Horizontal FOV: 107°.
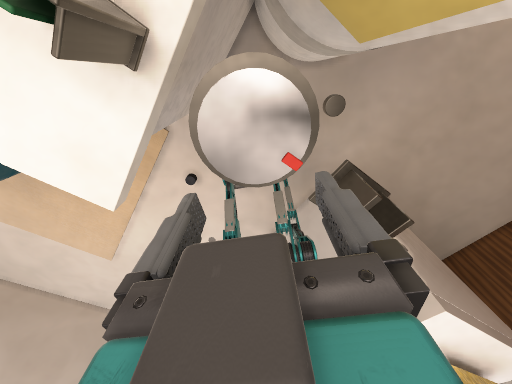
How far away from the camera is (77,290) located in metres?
2.03

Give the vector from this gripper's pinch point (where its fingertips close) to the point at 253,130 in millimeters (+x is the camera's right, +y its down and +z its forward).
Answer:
(-4, -84, 89)

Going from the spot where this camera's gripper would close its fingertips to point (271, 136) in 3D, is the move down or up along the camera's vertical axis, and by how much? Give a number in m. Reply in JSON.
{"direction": "up", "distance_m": 0.077}

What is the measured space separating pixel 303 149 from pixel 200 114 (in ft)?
0.46

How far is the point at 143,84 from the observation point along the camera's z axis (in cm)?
24.6

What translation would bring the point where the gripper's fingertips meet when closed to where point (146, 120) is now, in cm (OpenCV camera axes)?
(-15.5, -10.5, 11.1)

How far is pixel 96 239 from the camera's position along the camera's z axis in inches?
63.78

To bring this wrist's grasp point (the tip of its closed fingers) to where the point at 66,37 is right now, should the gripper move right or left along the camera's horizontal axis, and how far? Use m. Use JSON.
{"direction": "left", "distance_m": 0.142}

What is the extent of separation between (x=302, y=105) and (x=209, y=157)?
13.8 centimetres

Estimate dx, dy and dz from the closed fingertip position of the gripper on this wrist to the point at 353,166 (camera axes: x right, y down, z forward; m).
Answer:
(0.152, -0.044, 0.142)

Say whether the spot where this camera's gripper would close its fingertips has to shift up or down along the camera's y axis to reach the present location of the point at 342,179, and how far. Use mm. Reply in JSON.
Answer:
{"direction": "up", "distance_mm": 24}

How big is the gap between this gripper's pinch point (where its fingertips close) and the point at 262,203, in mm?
1310

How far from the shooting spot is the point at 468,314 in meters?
0.67

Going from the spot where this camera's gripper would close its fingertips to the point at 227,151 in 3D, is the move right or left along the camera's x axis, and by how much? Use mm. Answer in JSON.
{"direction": "left", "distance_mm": 40}

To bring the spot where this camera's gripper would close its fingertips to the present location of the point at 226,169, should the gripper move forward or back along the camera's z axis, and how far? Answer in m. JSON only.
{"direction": "forward", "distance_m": 0.117}

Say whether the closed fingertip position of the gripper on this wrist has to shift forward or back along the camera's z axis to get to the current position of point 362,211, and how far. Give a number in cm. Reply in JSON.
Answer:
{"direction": "back", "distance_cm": 5.8}

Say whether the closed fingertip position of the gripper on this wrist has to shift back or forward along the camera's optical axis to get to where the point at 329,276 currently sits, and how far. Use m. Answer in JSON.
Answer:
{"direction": "back", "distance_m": 0.094}

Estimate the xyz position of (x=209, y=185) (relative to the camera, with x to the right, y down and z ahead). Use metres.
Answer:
(-0.335, -0.047, 1.378)

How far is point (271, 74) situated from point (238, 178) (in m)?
0.14

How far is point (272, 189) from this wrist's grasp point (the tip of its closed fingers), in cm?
124.8
